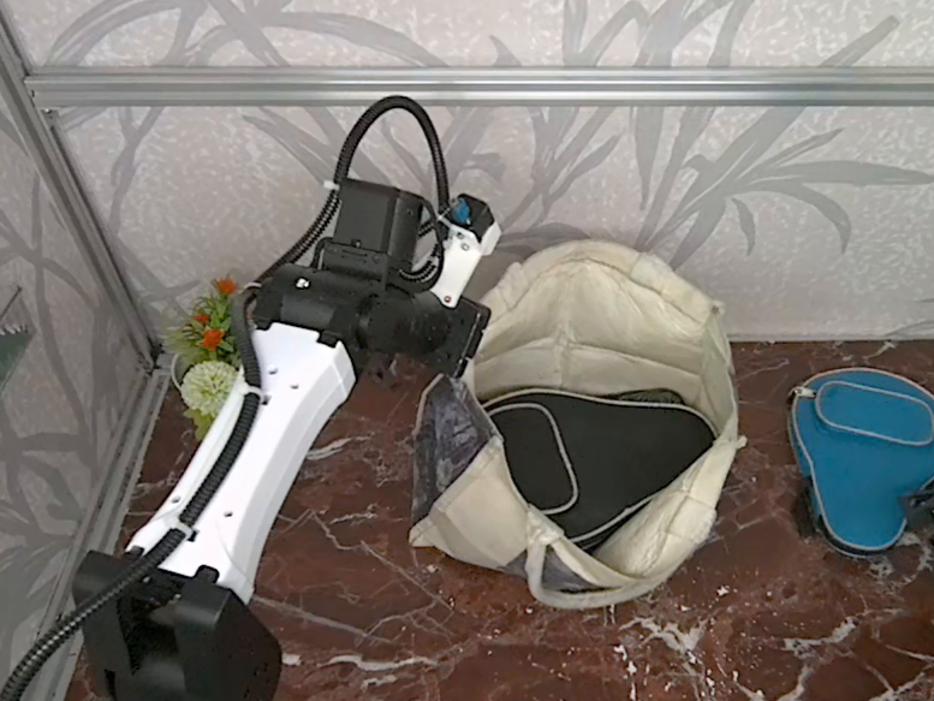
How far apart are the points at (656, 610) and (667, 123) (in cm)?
55.7
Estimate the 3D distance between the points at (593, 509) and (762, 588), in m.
0.24
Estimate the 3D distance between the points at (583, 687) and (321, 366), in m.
0.51
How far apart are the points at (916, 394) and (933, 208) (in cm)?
23.7
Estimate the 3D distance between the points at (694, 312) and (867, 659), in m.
0.42
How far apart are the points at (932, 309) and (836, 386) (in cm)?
24.0
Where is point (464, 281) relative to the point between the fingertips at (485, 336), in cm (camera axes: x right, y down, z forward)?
-1.2, -3.7, -9.9
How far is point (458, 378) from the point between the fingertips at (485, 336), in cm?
11.2
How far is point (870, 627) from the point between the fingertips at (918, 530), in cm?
11.7
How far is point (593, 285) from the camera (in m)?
0.94
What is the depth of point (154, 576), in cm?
50.2
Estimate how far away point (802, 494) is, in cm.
106.7
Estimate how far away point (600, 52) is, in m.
0.96
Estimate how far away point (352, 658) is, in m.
0.94
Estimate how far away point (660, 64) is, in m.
0.97
